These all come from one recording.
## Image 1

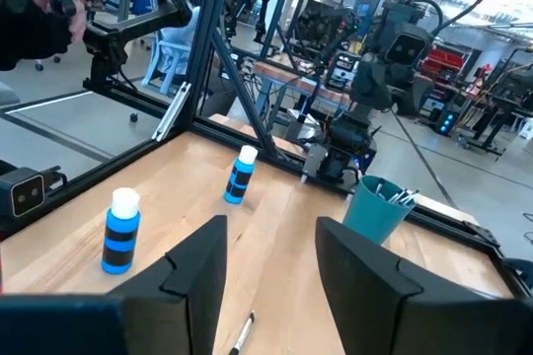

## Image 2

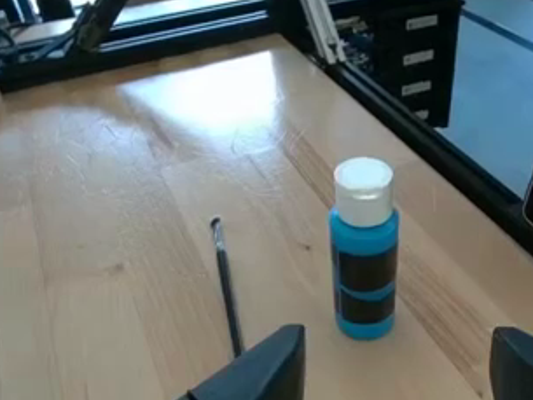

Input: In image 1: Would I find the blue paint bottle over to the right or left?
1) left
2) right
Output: 1) left
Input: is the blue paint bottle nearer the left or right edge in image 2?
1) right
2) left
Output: 1) right
